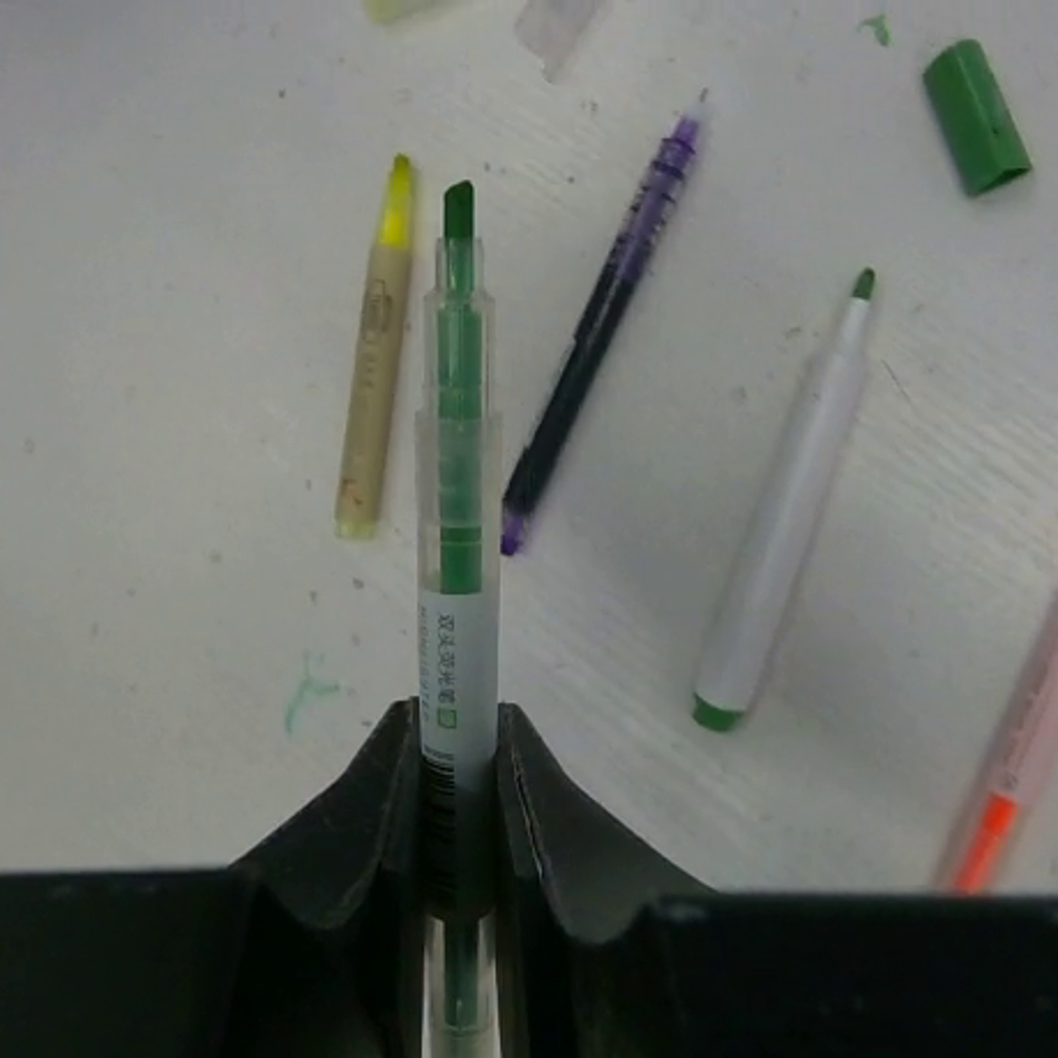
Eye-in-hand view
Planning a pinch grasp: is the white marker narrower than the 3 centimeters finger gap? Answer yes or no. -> yes
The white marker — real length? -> 11.0 centimeters
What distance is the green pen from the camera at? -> 11.8 centimeters
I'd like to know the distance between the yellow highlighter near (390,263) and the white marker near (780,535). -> 12.5 centimeters
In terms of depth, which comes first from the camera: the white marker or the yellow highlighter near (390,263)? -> the white marker
